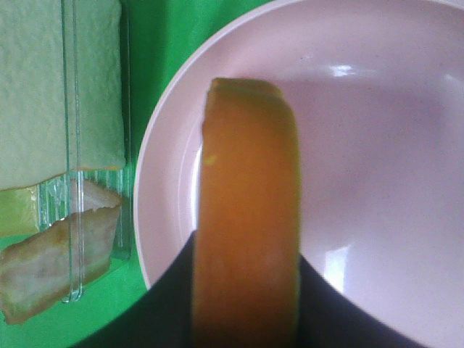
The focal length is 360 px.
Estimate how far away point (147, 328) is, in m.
0.065
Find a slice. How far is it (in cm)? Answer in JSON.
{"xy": [247, 243], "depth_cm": 6.5}
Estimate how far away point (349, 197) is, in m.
0.160
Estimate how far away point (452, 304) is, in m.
0.144
